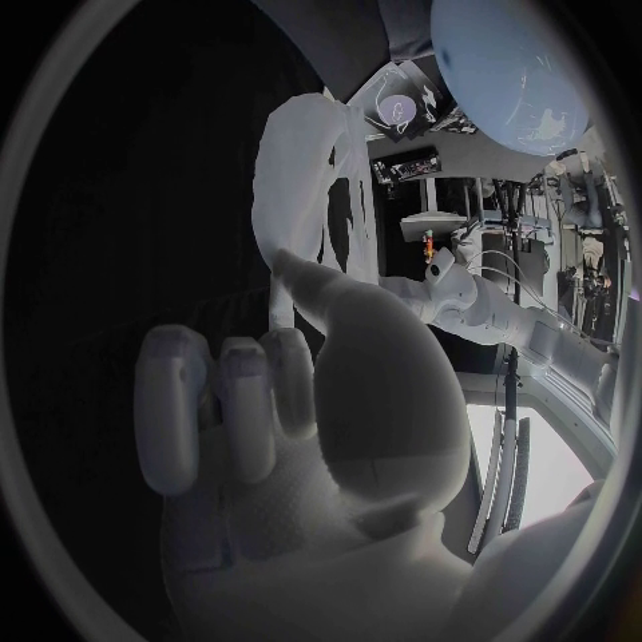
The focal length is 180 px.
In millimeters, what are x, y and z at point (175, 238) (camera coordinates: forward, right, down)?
(286, -284, -133)

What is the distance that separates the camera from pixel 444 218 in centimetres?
124.7

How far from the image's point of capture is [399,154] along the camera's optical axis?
40.7 cm

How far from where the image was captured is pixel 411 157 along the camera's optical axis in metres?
0.393

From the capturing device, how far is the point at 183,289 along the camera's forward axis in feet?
1.036

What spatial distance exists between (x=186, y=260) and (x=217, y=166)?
0.671 feet

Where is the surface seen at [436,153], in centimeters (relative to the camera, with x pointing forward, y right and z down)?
(34.5, 33.2, -36.8)

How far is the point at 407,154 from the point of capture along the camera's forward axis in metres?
0.394

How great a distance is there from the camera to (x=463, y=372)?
84.68 inches

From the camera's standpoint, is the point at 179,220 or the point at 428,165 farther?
the point at 428,165

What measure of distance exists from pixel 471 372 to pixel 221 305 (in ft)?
10.428

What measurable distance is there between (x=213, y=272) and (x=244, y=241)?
11.8 cm

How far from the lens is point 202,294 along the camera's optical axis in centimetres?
35.8

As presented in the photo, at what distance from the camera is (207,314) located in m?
0.374

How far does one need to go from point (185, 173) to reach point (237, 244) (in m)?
0.196

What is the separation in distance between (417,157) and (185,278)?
64.3cm

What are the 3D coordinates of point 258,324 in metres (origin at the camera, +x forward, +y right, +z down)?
(0.531, -0.172, 0.009)

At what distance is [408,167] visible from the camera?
0.431 m

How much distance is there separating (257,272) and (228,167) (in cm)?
25.0
